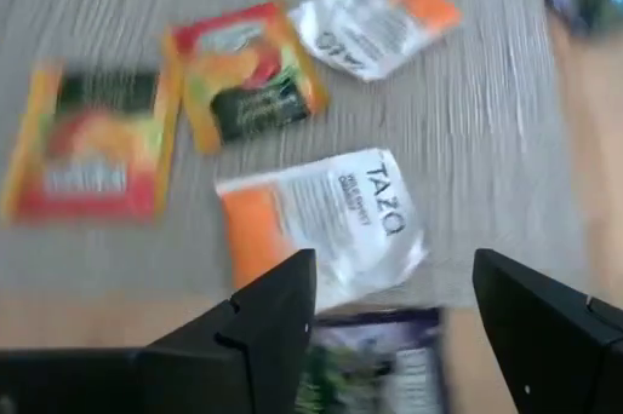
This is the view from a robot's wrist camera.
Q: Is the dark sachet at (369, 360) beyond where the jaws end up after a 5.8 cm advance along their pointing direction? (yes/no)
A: No
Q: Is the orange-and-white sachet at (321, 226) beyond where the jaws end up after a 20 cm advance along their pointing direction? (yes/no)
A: No
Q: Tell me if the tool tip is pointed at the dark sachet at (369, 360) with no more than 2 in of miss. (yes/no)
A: No
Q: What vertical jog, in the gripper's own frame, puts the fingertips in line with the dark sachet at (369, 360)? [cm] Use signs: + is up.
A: -6.2
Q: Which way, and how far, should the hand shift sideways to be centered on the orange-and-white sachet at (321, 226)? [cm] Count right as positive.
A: -2.9
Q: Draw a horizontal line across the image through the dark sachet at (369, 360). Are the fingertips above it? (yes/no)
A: Yes
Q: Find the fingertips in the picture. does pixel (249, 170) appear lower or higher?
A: Higher
